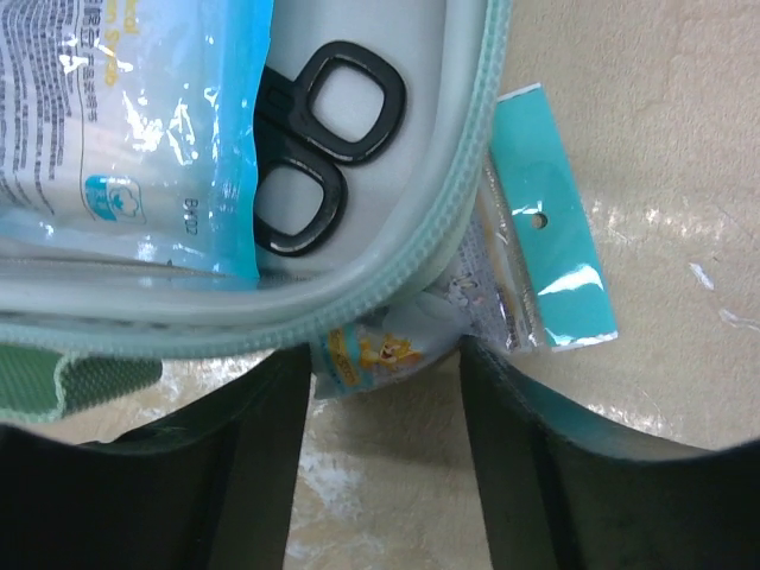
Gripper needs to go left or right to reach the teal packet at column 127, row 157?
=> left
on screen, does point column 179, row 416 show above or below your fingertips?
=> below
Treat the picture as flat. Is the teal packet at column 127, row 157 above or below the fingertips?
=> above
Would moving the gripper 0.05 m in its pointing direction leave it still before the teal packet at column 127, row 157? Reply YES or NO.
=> NO
